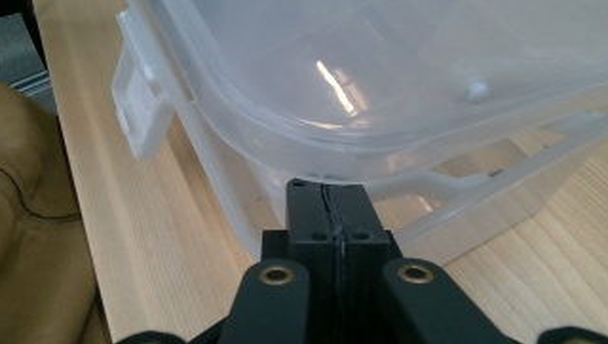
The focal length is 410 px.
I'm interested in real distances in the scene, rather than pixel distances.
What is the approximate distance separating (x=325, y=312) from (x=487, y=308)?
175 mm

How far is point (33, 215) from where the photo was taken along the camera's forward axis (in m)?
0.292

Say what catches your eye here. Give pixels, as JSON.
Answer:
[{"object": "box", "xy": [418, 54]}]

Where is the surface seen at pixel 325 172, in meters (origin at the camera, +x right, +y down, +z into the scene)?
(0.006, 0.000, 0.113)

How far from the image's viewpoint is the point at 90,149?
308mm

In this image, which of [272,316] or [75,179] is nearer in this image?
[272,316]

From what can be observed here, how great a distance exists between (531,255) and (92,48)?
1.264 feet

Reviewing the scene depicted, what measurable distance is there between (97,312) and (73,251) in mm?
47

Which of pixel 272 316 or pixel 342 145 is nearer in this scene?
pixel 272 316

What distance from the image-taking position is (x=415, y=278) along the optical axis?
0.072 metres

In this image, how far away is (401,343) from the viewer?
0.204ft

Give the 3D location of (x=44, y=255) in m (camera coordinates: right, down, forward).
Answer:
(-0.179, 0.058, 0.277)

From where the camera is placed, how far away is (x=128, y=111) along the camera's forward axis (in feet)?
0.822

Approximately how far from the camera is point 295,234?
0.082 metres

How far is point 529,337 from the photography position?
211mm

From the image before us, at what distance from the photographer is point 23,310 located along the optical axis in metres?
0.245

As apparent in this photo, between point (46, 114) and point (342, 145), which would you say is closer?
point (342, 145)

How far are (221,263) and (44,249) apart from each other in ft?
0.440
